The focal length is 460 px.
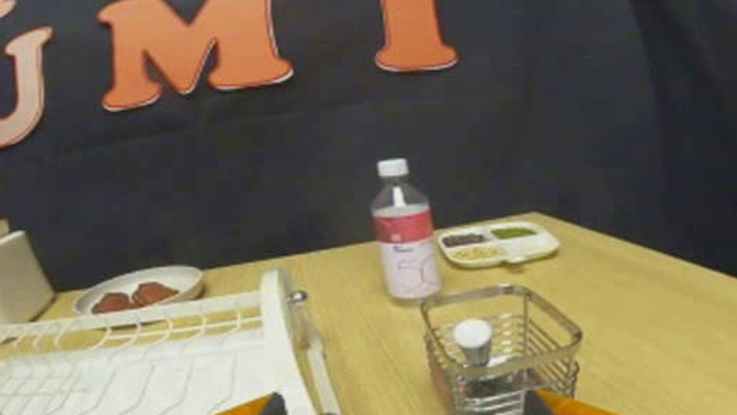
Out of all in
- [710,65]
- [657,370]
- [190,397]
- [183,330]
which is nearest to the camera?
[657,370]

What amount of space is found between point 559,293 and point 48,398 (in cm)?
53.9

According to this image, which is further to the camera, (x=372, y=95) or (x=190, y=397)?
(x=372, y=95)

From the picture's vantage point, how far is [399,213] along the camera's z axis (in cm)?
45.4

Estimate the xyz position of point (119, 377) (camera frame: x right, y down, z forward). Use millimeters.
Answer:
(-242, 181, 371)

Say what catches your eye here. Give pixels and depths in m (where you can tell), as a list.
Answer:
- white divided tray (498, 241): 0.606 m
- white wire dish rack (95, 383)
- small square wire basket (500, 363)
- clear plastic bottle (405, 232)

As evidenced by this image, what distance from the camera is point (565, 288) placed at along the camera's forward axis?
18.33 inches

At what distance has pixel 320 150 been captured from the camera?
2.470ft

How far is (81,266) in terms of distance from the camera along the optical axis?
2.350 ft

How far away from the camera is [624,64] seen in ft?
2.671

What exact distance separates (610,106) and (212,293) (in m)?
0.821

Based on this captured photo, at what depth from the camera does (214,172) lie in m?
0.730

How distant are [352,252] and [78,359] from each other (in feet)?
1.462

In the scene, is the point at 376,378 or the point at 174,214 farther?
the point at 174,214

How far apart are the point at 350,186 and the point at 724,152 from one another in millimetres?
732

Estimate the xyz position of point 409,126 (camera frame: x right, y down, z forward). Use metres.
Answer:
(0.068, -0.157, 0.769)

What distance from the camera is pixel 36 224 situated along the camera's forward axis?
69.0 cm

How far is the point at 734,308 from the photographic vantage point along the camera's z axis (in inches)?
12.80
